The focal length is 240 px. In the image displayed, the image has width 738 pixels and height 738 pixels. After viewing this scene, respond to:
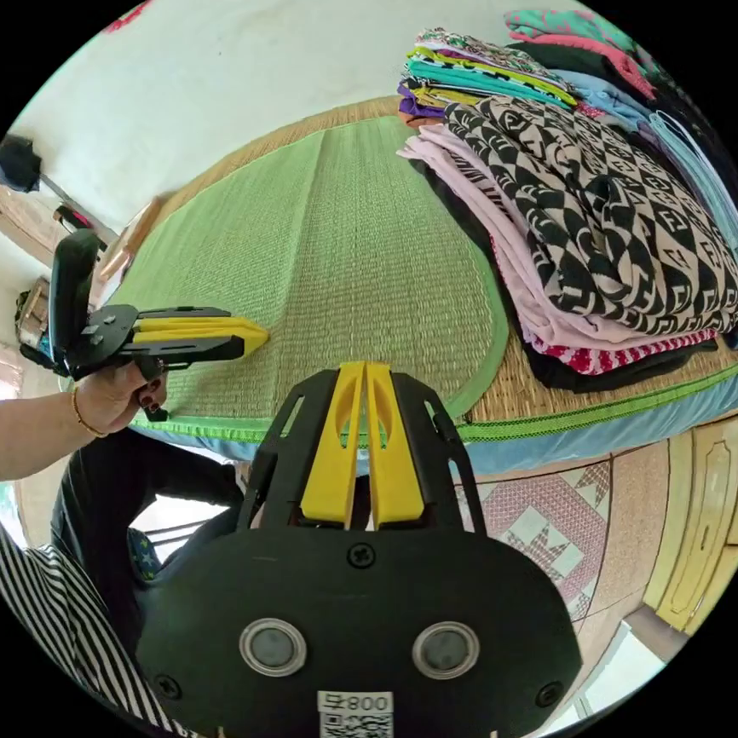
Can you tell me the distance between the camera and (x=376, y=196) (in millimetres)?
306

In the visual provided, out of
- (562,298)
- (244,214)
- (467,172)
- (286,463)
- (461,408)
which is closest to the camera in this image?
(286,463)

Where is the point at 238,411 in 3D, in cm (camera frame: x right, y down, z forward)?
(-14.8, 4.8, 24.4)

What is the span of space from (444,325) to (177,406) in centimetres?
36.4

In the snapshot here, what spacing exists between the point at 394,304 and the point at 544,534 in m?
0.882

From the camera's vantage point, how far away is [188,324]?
0.202 meters

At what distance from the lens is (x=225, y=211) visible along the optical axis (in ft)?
1.424

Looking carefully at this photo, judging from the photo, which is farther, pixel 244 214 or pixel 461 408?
pixel 244 214

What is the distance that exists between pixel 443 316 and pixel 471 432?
10.9cm

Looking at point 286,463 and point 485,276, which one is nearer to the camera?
point 286,463

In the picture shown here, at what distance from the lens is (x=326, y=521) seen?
0.189 ft

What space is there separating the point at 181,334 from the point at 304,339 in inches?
5.16

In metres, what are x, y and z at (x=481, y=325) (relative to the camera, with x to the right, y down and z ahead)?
(0.103, -0.040, 0.205)

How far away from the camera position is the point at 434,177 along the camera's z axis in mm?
278

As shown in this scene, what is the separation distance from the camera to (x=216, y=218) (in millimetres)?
438

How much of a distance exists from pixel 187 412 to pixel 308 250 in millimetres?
276

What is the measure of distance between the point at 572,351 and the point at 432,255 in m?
0.174

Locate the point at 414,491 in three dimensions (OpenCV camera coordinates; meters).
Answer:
(0.014, 0.036, 0.065)

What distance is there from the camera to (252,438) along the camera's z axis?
227mm

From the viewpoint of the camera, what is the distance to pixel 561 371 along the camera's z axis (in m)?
0.160

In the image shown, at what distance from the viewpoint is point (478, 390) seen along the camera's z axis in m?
0.188

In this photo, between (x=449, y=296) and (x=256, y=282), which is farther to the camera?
(x=256, y=282)

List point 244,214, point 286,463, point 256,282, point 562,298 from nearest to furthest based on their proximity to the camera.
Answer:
point 286,463
point 562,298
point 256,282
point 244,214
